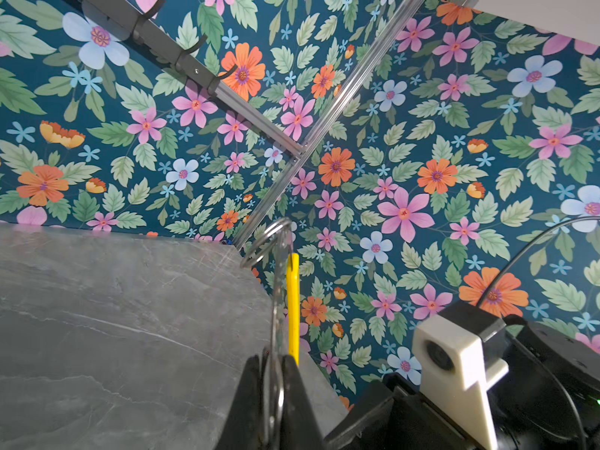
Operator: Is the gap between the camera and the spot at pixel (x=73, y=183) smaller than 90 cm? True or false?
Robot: True
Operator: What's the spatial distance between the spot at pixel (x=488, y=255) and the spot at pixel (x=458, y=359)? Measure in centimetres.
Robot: Between the spot at pixel (x=488, y=255) and the spot at pixel (x=458, y=359), the distance is 59.7 cm.
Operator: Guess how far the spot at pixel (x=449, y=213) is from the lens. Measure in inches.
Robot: Looking through the camera, the spot at pixel (x=449, y=213) is about 27.0 in away.
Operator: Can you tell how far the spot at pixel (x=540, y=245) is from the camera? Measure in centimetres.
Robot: The spot at pixel (x=540, y=245) appears at a camera distance of 60.6 cm.
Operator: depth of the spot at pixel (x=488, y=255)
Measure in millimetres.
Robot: From where the picture was taken, the spot at pixel (x=488, y=255) is about 643 mm away.
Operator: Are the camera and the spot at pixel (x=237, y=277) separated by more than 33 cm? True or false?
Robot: True
